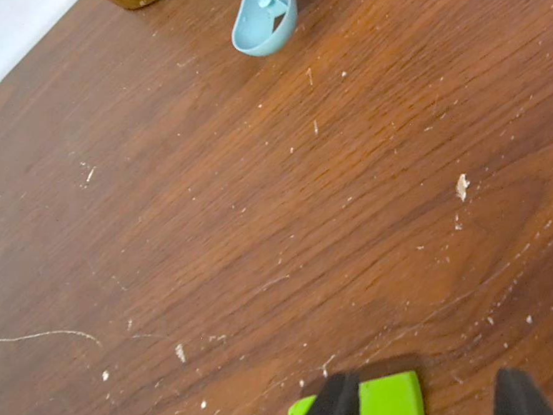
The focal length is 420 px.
Can you see whether point (361, 175) or the green drive at (390, 404) is farther from the camera? Point (361, 175), I'd say.
farther from camera: point (314, 186) or point (412, 324)? Farther: point (314, 186)
Depth of point (23, 118) from the viewer? Depth: 490 millimeters.
